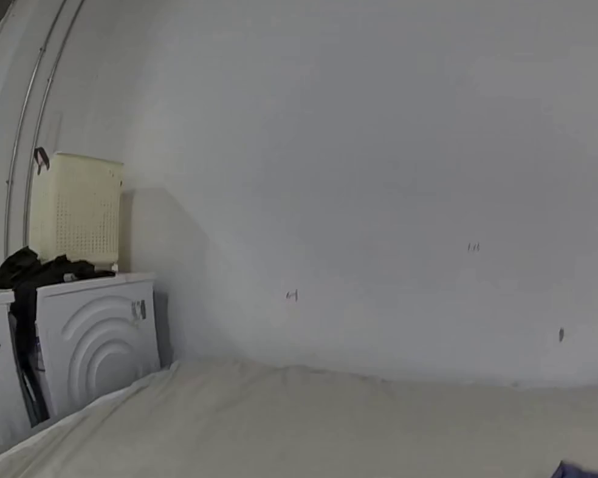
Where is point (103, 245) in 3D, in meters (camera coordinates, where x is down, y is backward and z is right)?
(-0.024, -1.448, -0.882)

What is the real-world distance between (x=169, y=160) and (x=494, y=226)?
1418 mm

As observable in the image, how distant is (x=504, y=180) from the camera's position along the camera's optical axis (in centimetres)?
103.0

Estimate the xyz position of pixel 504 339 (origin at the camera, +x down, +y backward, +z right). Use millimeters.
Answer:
(320, -976, 685)

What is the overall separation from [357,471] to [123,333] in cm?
105.9

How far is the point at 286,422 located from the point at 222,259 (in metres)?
0.821

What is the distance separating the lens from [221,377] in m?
1.064

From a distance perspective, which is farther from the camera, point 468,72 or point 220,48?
point 220,48

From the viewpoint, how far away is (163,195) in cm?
159.7

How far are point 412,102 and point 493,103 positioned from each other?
28.6 cm

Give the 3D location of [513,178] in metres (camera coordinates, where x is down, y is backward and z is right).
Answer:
(-0.242, -1.018, 0.697)

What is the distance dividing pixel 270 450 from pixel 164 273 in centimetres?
113.4

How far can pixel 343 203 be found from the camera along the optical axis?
124.1cm

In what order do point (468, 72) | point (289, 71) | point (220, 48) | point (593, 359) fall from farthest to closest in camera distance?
point (220, 48), point (289, 71), point (468, 72), point (593, 359)

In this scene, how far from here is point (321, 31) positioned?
134.9 centimetres

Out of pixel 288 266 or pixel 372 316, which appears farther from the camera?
pixel 288 266

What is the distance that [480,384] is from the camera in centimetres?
98.3

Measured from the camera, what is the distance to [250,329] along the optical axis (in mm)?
1356

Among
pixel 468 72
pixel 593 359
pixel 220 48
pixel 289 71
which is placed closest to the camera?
pixel 593 359

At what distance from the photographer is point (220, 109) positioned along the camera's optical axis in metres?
1.502

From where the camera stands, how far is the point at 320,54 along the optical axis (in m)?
1.337

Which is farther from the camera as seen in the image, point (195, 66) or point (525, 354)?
point (195, 66)

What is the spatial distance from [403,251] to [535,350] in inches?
22.85
